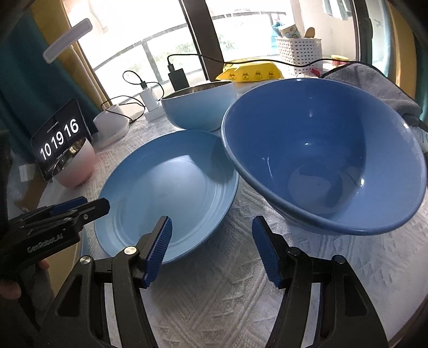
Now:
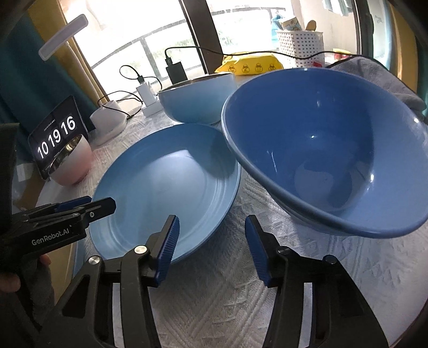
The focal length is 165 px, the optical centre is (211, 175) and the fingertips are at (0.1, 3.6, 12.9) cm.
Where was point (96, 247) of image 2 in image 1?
[101, 245]
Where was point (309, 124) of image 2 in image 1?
[304, 132]
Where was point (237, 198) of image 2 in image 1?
[235, 201]
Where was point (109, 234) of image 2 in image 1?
[114, 233]
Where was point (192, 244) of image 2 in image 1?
[193, 243]
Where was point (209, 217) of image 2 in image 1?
[209, 218]
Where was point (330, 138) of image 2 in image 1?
[324, 145]
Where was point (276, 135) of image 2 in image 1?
[272, 143]
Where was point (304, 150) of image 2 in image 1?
[298, 156]
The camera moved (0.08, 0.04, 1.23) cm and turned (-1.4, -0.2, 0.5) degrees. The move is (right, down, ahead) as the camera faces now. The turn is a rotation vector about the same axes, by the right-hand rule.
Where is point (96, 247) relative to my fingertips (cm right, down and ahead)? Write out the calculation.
Match in image 1: (101, 245)
Lens distortion: too large to triangulate
Depth by eye ≈ 12.5 cm
Right of the camera ≈ -11.7 cm
Down from the camera ≈ 7.3 cm
From the fingertips = (right, down, depth) − fingertips = (-11.7, 7.3, 12.5) − (0.1, 3.6, 12.9) = (-11.8, 3.7, -0.4) cm
Would closing now pinch that exact spot? no
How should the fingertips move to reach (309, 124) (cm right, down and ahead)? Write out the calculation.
Match in image 1: (304, 132)
Lens distortion: too large to triangulate
Depth by eye ≈ 14.4 cm
Right of the camera ≈ 10.2 cm
Down from the camera ≈ -5.2 cm
From the fingertips = (right, down, depth) − fingertips = (10.2, -5.2, 14.4) − (0.1, 3.6, 12.9) = (10.1, -8.8, 1.5) cm
Would closing now pinch that exact spot? no
